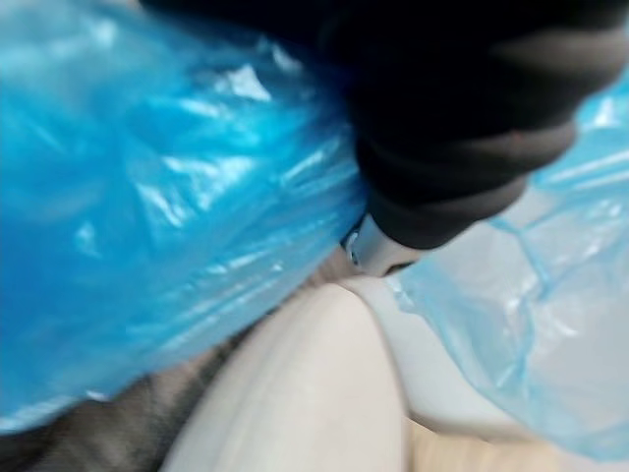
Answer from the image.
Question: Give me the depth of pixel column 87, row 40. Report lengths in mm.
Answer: Close to 64 mm.

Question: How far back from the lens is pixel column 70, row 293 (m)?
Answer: Approximately 0.057 m.

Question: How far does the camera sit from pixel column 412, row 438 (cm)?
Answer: It's 71.2 cm away.

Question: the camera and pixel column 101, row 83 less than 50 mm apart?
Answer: No

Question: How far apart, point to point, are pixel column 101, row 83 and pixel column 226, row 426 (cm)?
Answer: Close to 44.7 cm.

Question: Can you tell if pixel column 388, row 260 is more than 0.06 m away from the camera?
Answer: Yes

